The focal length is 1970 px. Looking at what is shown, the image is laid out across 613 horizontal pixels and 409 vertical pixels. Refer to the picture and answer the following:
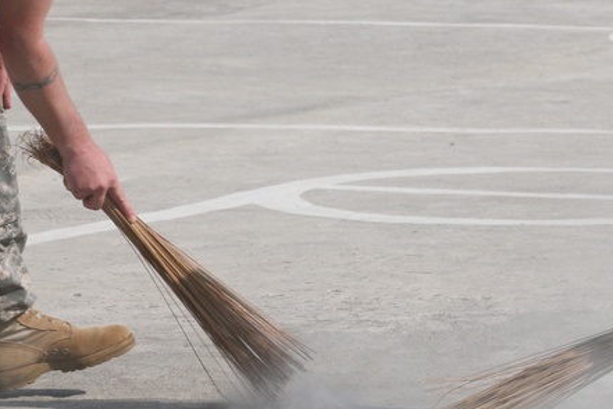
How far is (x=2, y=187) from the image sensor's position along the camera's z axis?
4.99m

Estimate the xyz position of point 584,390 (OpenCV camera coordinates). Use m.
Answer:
(0.70, 0.47, 5.00)

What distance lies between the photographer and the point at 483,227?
6.75m

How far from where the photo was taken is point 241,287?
5.95 meters

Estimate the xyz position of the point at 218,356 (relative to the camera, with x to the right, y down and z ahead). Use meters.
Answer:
(-0.23, 0.40, 5.18)

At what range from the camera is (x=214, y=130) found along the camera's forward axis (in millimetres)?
8695

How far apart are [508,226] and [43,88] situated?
2713 mm

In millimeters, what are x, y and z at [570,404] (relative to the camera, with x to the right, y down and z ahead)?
(651, 492, 4872)

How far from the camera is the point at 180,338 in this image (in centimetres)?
552

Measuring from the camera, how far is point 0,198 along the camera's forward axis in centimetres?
498

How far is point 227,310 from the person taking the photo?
4.79m

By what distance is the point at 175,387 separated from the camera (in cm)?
506

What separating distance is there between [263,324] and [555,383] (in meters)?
0.75

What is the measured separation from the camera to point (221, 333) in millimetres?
4821
